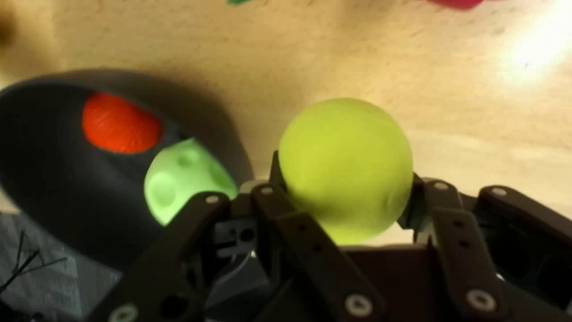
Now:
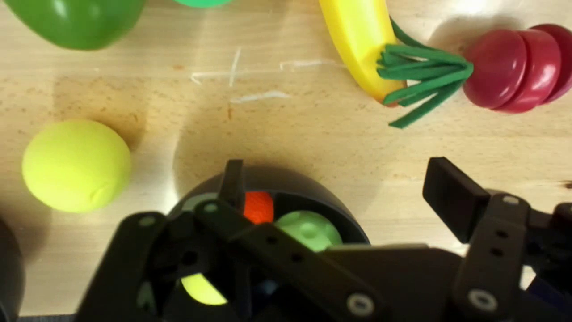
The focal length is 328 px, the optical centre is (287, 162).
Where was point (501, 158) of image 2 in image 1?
[479, 105]
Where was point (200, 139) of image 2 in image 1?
[77, 33]
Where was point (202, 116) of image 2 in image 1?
[69, 1]
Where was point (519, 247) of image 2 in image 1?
on the gripper
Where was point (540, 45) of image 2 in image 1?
out of view
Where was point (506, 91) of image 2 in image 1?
out of view
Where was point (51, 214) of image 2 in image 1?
out of view
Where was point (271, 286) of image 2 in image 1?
on the gripper
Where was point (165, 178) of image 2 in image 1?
hidden
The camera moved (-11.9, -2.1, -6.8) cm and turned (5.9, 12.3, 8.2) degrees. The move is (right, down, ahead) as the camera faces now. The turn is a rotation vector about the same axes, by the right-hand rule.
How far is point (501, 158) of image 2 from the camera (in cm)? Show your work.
Same point in image 1: (479, 105)
Lens distortion: small
Corrected for the turn = (479, 105) rotated by (-5.9, -12.3, -8.2) degrees = (386, 124)
Shift in x = 386 − 501 = -115 px
Pixels from centre = 386 − 287 = 99 px
Depth = (focal length × move right − pixels from centre × move ahead) ÷ shift = (328 × (-11.9) − 99 × (-6.8)) ÷ (-115) = (-3903.2 − (-673.2)) ÷ (-115) = -3230 ÷ (-115) = 28.1 cm
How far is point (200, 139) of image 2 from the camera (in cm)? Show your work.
Same point in image 1: (77, 33)
Lens distortion: small
Corrected for the turn = (77, 33) rotated by (-5.9, -12.3, -8.2) degrees = (-48, 91)
Shift in x = -48 − 200 = -248 px
Pixels from centre = -48 − 287 = -335 px
Depth = (focal length × move right − pixels from centre × move ahead) ÷ shift = (328 × (-11.9) − (-335) × (-6.8)) ÷ (-248) = (-3903.2 − 2278) ÷ (-248) = -6181.2 ÷ (-248) = 24.9 cm
